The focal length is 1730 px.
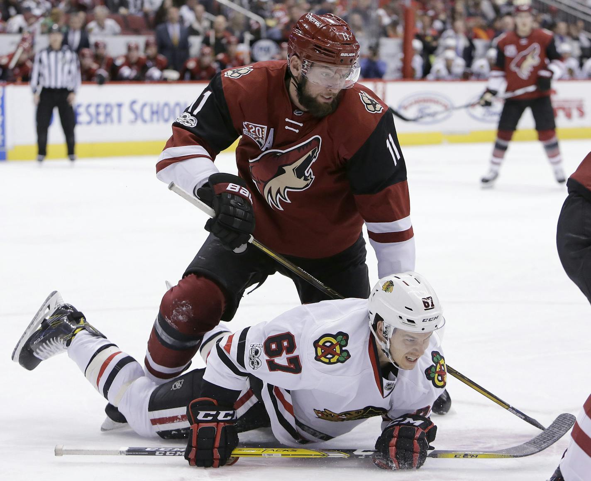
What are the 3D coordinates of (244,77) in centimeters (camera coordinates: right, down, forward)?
(-14, -46, 482)

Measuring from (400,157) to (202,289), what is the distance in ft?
2.14

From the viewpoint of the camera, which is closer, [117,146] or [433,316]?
[433,316]

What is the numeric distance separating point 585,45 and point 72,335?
2217cm

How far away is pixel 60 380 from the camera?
5480 millimetres

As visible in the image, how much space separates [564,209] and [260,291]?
156 inches

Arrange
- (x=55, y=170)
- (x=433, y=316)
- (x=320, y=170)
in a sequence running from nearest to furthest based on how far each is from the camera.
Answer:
(x=433, y=316) → (x=320, y=170) → (x=55, y=170)

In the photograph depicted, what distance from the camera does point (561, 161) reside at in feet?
49.0

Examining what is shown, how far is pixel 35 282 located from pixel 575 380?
125 inches

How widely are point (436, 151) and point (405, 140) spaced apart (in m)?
0.98

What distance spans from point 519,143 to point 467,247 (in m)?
13.5

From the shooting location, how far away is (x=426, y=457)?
4270 millimetres

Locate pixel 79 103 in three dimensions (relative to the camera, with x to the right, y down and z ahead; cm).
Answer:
(-223, -141, 1783)

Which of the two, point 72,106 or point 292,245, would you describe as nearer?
point 292,245

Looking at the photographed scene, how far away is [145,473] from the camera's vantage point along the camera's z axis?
4.07 meters

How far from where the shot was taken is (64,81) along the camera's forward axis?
54.1ft

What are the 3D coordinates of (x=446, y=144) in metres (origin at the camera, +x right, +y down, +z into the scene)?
(1.95, -1.24, 22.27)

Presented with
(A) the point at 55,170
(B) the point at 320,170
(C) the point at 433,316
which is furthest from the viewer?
(A) the point at 55,170

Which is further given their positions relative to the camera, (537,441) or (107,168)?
(107,168)

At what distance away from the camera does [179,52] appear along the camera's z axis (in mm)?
20344

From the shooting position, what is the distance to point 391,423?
13.9ft

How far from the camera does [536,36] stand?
1431 centimetres

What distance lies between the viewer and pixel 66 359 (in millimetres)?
5867
